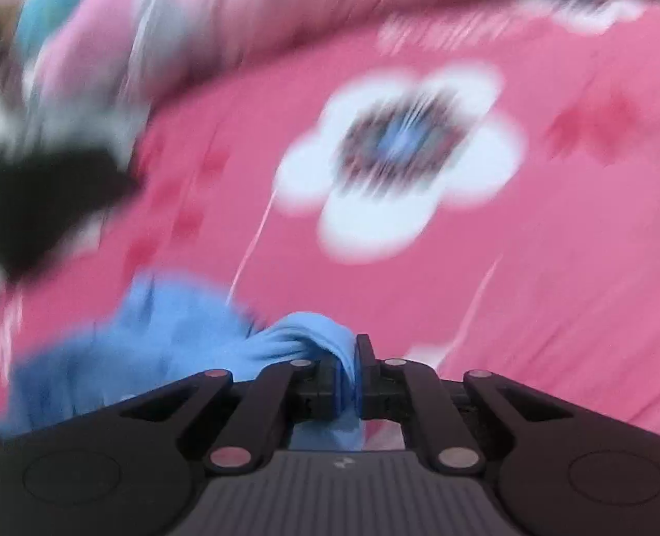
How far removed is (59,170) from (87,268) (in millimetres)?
170

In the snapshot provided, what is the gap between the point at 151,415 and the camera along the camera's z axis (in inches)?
2.80

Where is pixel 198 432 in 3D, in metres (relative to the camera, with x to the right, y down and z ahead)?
(-0.027, 0.033, 0.069)

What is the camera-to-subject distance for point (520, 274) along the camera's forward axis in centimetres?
28.8

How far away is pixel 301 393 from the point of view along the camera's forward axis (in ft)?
0.289

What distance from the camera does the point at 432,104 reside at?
1.384 feet

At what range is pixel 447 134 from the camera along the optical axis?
391mm

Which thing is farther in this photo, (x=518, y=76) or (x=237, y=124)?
(x=237, y=124)

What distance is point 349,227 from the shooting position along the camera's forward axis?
1.226 ft

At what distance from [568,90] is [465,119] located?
0.146 meters

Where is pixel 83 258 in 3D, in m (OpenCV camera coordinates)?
(-0.403, -0.013, 0.534)

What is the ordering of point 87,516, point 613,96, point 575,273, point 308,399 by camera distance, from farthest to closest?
point 613,96 > point 575,273 > point 308,399 > point 87,516

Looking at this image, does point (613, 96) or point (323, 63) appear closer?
point (613, 96)

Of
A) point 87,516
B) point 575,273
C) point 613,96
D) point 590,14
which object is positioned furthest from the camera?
point 590,14

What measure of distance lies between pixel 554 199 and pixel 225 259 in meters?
0.341

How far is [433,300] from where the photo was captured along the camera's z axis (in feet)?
0.998

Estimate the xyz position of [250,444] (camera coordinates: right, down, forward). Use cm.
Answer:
(-1.4, 3.1, 6.2)

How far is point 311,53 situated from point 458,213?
1.352 feet

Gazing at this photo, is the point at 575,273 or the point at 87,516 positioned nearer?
the point at 87,516

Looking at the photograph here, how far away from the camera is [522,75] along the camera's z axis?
39.8 cm

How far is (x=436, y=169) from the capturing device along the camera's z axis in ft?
1.220

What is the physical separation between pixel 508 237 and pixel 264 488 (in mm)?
310

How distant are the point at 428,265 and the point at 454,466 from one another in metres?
0.277
